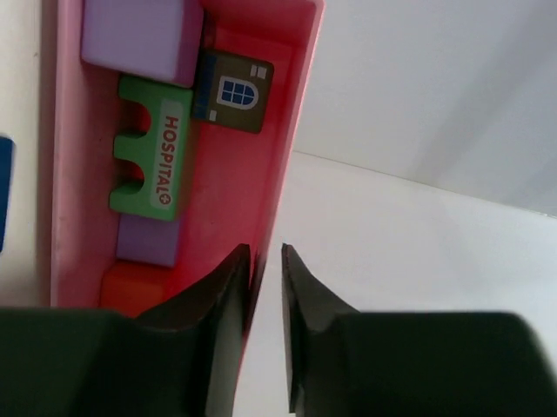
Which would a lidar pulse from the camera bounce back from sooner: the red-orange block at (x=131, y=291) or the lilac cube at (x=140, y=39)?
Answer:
the lilac cube
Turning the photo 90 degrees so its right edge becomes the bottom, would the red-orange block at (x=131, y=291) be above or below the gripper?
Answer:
above
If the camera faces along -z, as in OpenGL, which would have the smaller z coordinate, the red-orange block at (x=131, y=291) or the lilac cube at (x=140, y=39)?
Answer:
the red-orange block
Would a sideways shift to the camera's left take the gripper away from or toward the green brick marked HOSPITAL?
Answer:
toward
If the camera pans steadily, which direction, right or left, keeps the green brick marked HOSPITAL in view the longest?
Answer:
left
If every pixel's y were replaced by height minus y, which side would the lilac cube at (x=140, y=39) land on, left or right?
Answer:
left
